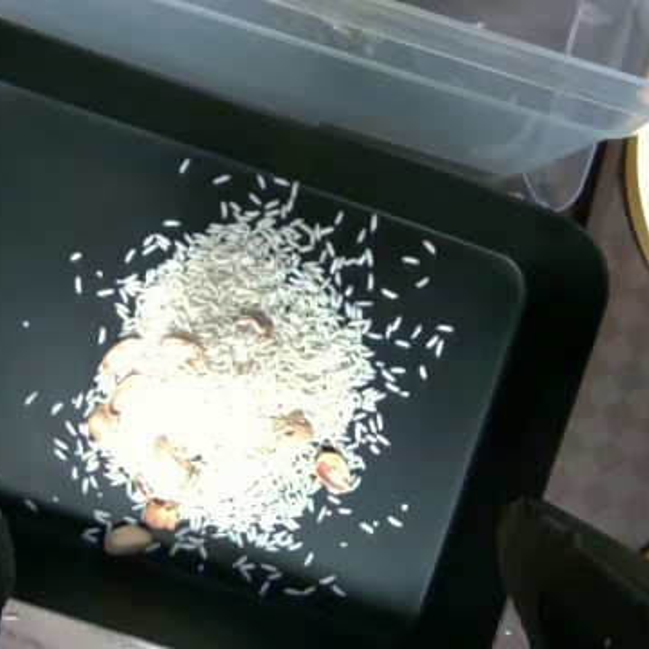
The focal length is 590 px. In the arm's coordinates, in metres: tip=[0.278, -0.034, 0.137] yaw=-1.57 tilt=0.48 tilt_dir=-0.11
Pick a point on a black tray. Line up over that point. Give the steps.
Black tray: at (17, 145)
Where the gripper would land: (227, 418)
Gap right in the picture ~ -0.087 m
Gap up in the picture ~ 0.109 m
Picture right, in the arm's axes = (cos(yaw), sin(yaw)) = (cos(-1.57), sin(-1.57)) = (0.001, -1.000)
Picture up, in the arm's axes = (-sin(yaw), cos(yaw)) = (1.000, 0.001)
Move = gap right * picture right + gap up * picture up = -0.087 * (0.001, -1.000) + 0.109 * (1.000, 0.001) = (0.109, 0.087) m
Goal = tip + move = (0.278, -0.034) + (0.109, 0.087) = (0.387, 0.053) m
Length of the move = sqrt(0.109**2 + 0.087**2) = 0.139 m
Lined up already (within 0.02 m)? 0.139 >= 0.02, so no
